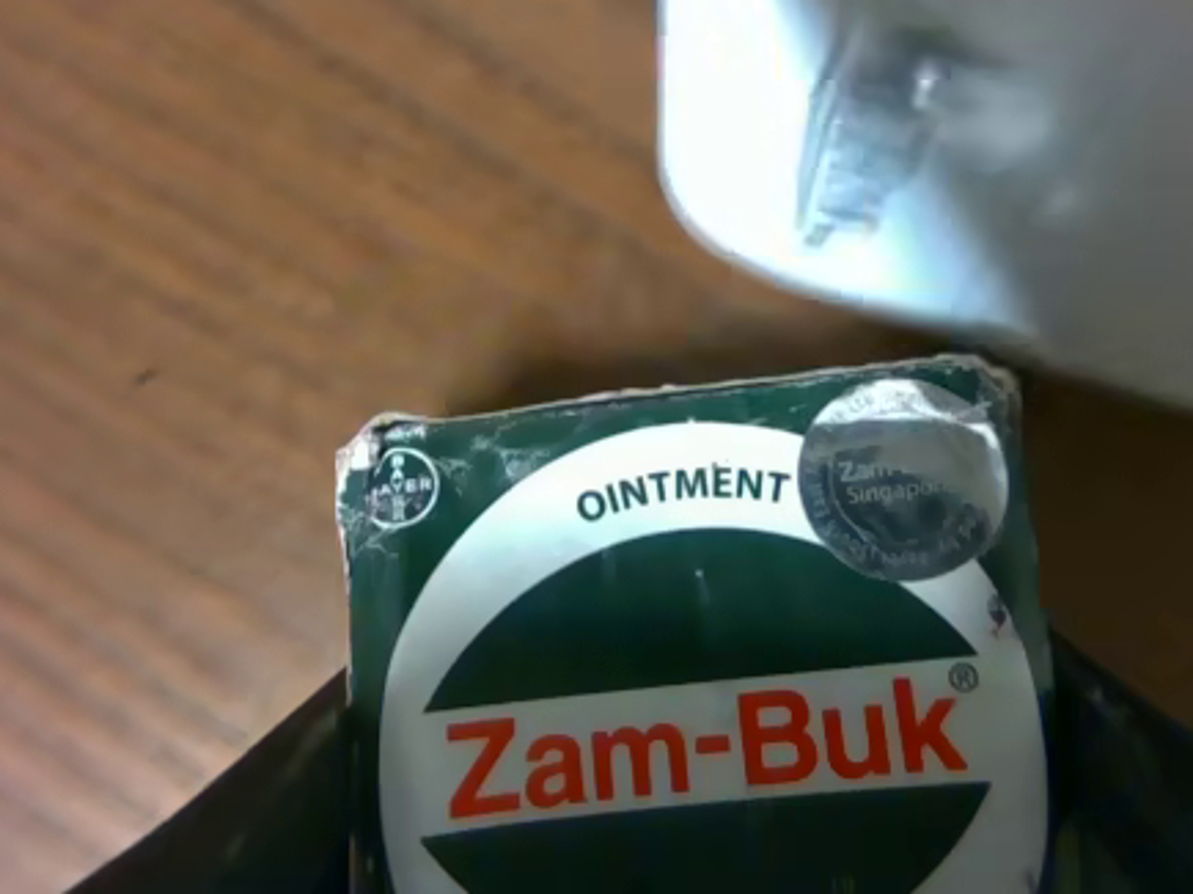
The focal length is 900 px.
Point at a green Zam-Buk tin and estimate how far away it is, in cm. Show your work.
Pixel: (702, 683)
Edges: (352, 649), (1042, 623)
Apparent size = √((1042 - 352)² + (649 - 623)²) = 690 px
Physical size ≈ 5.7 cm
Distance from the camera = focal length · physical size / apparent size = 900 · 5.7 / 690 = 7.4 cm
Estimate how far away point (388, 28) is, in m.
0.11
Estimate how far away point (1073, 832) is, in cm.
6.4
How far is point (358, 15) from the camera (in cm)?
11.5
